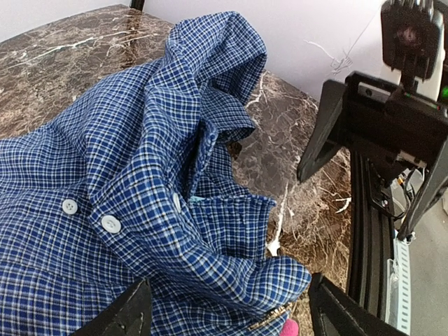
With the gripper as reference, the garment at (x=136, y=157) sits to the left.
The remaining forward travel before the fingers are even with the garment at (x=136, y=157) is 53 millimeters.
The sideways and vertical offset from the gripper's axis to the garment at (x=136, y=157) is 48 millimeters to the left and 41 millimeters up.
